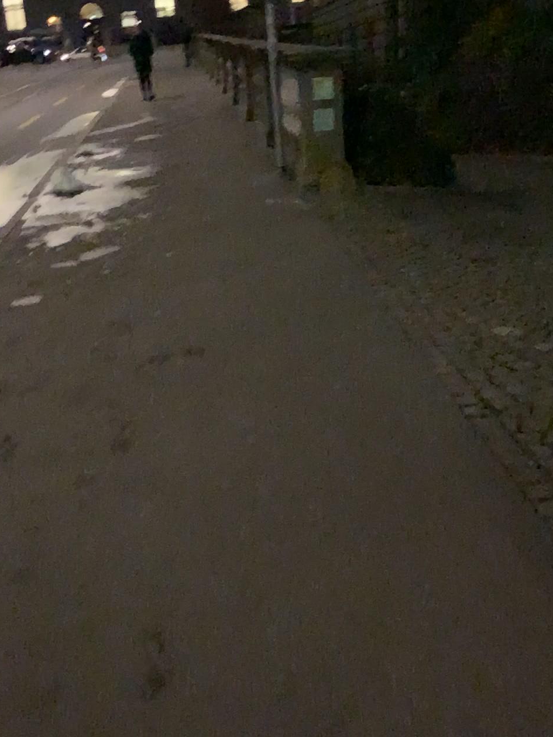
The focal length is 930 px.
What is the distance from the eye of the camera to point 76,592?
2.48 metres

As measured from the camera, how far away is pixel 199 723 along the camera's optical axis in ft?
6.37

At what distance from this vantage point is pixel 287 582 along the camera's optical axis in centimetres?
242

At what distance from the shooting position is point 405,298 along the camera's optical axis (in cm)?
472

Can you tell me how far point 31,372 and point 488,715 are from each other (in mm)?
2875

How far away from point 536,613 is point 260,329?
2500 millimetres

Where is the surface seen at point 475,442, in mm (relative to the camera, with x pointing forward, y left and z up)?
(3106, -663, -249)

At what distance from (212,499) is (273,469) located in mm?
258

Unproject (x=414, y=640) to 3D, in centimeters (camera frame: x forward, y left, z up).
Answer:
(213, -32, -63)

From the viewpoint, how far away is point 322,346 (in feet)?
13.6

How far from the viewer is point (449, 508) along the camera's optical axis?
270cm

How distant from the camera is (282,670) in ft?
6.83

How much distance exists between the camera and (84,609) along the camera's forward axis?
94.2 inches

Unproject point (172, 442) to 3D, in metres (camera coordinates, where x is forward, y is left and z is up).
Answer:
(3.33, 0.37, -0.27)

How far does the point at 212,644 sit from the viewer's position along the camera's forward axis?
2202mm
